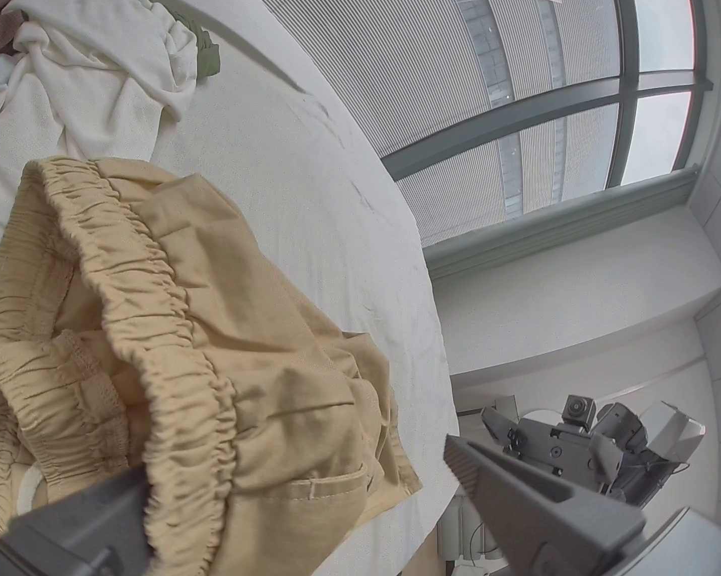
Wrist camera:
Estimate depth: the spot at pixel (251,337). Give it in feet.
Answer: approximately 0.3 feet
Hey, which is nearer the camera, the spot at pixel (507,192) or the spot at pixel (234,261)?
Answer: the spot at pixel (234,261)
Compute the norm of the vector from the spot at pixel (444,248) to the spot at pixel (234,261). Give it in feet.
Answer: approximately 6.1 feet
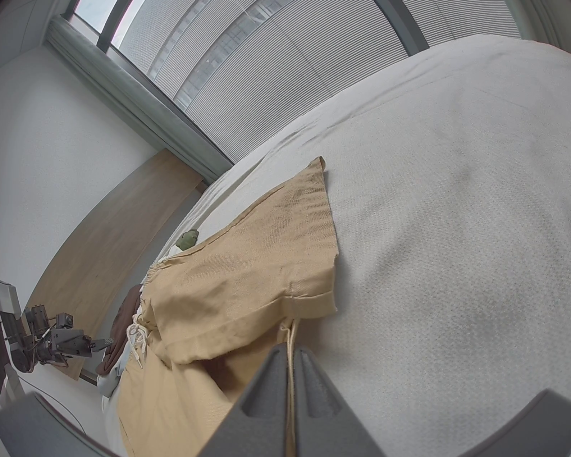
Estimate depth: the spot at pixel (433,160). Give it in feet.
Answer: approximately 0.4 feet
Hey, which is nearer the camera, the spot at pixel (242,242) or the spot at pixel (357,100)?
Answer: the spot at pixel (242,242)
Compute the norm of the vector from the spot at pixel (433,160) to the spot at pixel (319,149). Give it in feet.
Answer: approximately 0.7 feet
